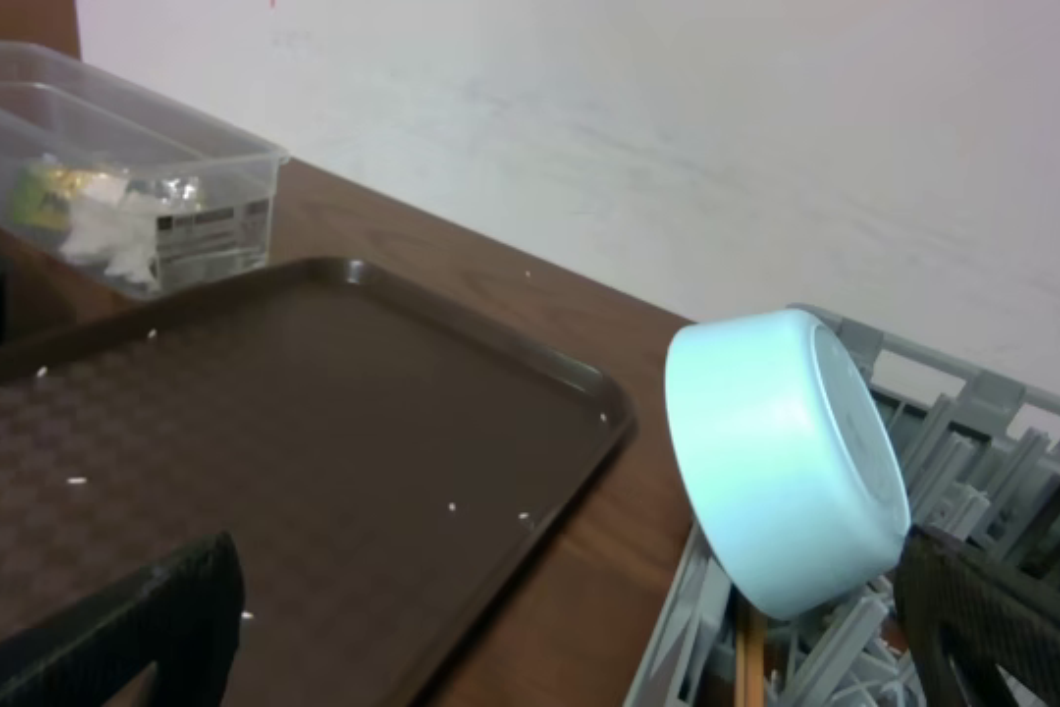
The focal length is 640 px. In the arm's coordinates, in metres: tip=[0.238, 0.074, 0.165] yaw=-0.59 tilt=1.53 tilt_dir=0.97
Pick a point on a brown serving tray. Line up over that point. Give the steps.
Brown serving tray: pixel (297, 409)
Going straight down, the gripper lands: below the image
Offset right in the image ≈ -0.135 m
Offset up in the image ≈ 0.249 m
Image right, in the arm's axes = (cos(yaw), sin(yaw)) = (cos(-0.59), sin(-0.59)) = (0.831, -0.556)
Image up, in the arm's axes = (-sin(yaw), cos(yaw)) = (0.556, 0.831)
Move = offset right × image right + offset up × image up = -0.135 × (0.831, -0.556) + 0.249 × (0.556, 0.831) = (0.026, 0.282) m
Goal = tip + move = (0.238, 0.074) + (0.026, 0.282) = (0.264, 0.356) m
Length of the move = √(0.026² + 0.282²) = 0.283 m
Lined up already (within 0.02 m)? 0.283 ≥ 0.02, so no
